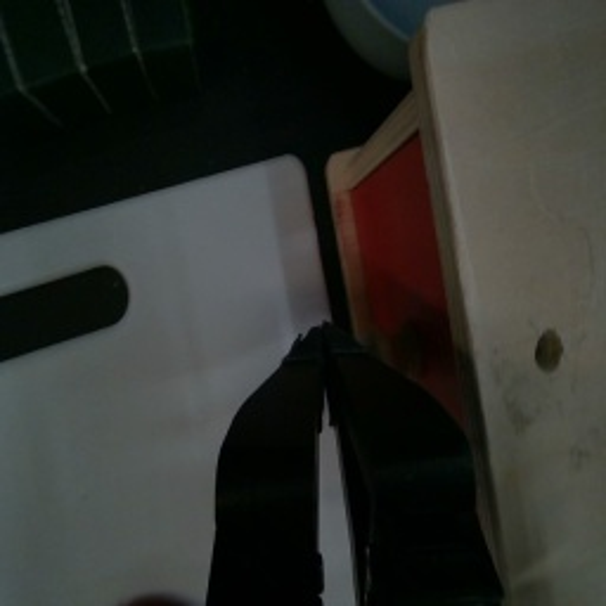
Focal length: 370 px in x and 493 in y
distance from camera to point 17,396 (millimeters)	200
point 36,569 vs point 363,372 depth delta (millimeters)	99
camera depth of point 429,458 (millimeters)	71
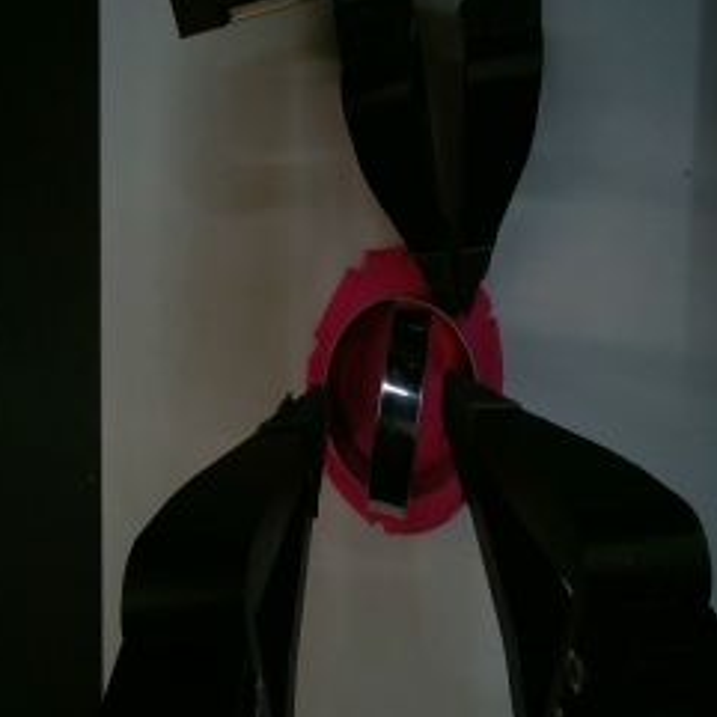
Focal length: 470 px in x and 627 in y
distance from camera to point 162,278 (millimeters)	220
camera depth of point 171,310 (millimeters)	220
